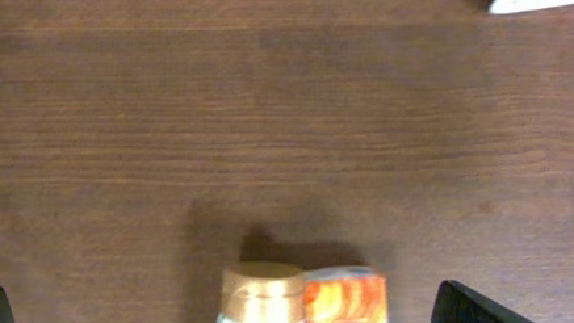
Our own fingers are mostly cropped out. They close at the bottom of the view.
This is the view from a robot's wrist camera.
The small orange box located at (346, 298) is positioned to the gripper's right.
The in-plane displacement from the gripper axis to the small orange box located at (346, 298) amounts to 71 millimetres to the right and 112 millimetres down.
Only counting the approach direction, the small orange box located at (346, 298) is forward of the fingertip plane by 117 millimetres.
